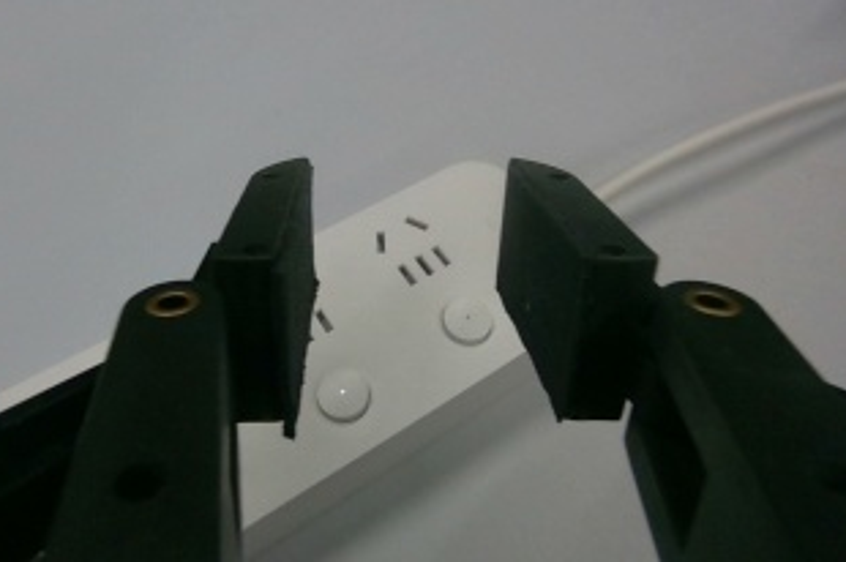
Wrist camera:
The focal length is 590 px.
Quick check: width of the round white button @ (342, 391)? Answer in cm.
1.4cm.
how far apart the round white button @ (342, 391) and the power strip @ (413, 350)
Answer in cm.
2.4cm.
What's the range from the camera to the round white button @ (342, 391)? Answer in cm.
16.4cm.
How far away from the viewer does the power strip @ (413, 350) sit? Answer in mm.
172mm.
